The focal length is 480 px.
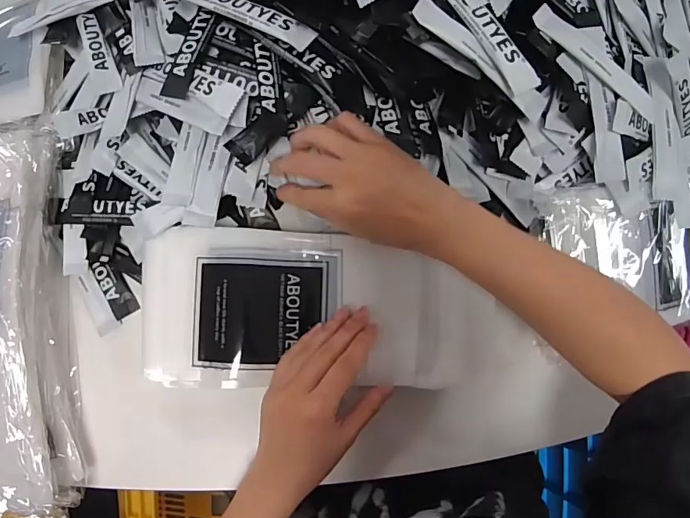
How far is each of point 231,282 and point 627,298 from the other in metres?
0.295

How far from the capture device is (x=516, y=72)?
0.306m

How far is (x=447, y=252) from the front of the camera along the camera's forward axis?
314mm

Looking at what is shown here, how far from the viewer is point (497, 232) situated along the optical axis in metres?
0.305

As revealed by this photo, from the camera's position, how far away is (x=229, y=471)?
1.243ft

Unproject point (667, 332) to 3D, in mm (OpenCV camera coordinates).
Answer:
(225, 49, 273)

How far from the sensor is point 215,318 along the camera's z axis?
14.11 inches

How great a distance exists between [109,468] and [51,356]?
4.49 inches

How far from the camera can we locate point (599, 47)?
310mm

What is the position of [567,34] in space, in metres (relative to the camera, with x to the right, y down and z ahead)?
(0.175, -0.168, 0.309)

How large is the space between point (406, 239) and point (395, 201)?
1.03 inches

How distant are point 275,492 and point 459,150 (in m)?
0.300

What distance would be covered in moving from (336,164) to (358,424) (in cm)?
18.7

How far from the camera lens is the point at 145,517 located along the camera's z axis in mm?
423

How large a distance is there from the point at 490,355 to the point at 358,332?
0.374 feet

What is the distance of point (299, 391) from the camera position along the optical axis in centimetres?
32.2

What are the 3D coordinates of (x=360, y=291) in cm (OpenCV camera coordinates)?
(1.2, 2.5, 36.8)

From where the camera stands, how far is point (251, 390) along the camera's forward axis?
0.393 meters
